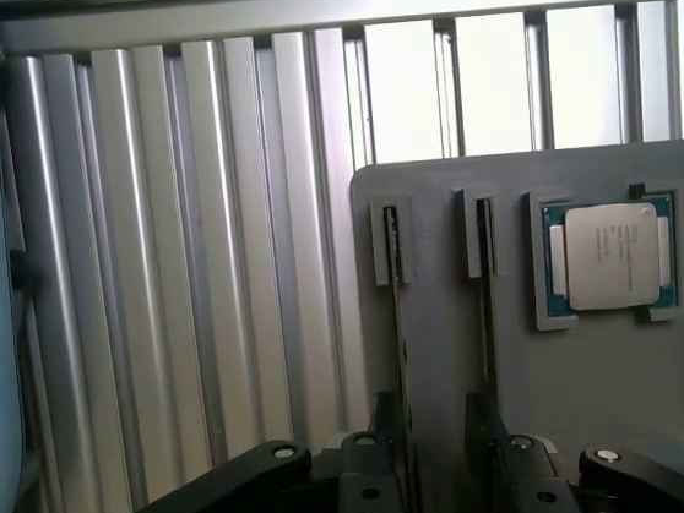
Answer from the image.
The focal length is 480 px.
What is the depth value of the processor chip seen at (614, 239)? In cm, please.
19.4 cm
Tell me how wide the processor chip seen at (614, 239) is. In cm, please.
3.7 cm
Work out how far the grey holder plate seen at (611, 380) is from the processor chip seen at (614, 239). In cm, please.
6.4 cm
